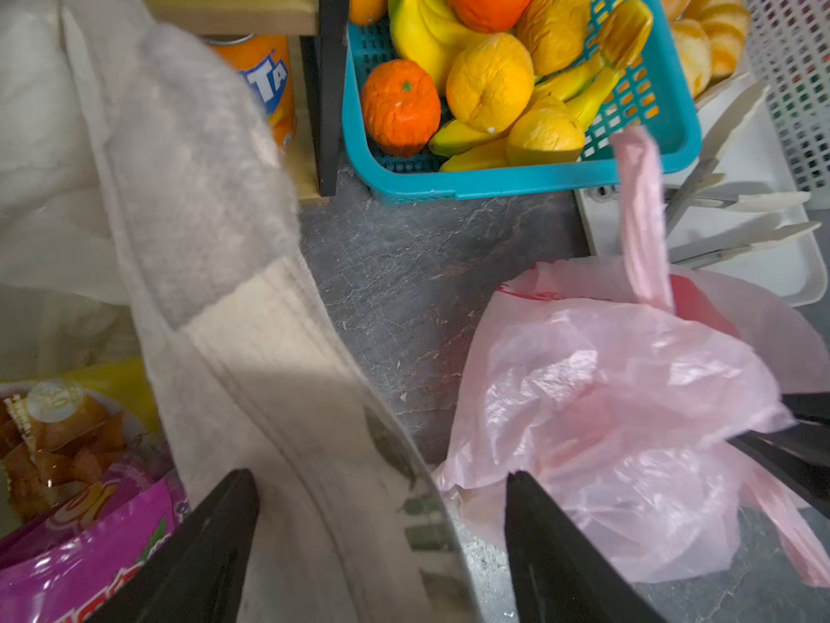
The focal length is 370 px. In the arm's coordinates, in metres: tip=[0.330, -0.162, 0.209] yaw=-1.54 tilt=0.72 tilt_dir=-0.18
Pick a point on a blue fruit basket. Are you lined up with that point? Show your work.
Blue fruit basket: at (650, 98)
Where the gripper would land if it went straight down: (326, 419)
Offset right in the picture ≈ 0.244 m
Offset up in the picture ≈ 0.228 m
Picture right, in the arm's axes = (cos(yaw), sin(yaw)) = (cos(-1.54), sin(-1.54)) = (0.031, -1.000)
Picture up, in the arm's axes = (-sin(yaw), cos(yaw)) = (1.000, 0.031)
Move = offset right × picture right + offset up × picture up = 0.244 × (0.031, -1.000) + 0.228 × (1.000, 0.031) = (0.236, -0.237) m
Goal = tip + move = (0.330, -0.162) + (0.236, -0.237) = (0.566, -0.399) m
Distance to move = √(0.236² + (-0.237)²) = 0.334 m
Lined up (within 0.02 m)? 0.334 ≥ 0.02, so no
